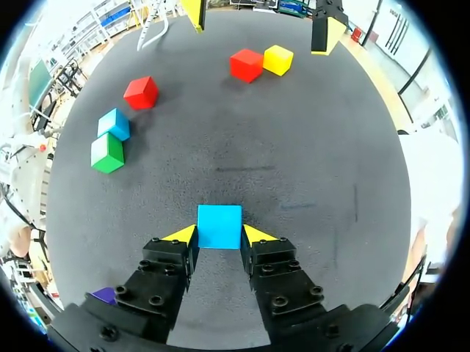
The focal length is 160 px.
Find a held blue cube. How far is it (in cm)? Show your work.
Pixel: (219, 224)
Endpoints: (196, 226), (241, 227)
Apparent span = √((241 − 196)² + (227 − 226)²) = 45 px
True span ≈ 2.9 cm
Distance from the camera = focal length × true span ÷ apparent span = 160 × 2.9 ÷ 45 = 10.3 cm
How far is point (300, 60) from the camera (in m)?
0.182
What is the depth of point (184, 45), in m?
0.208
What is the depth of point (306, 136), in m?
0.144
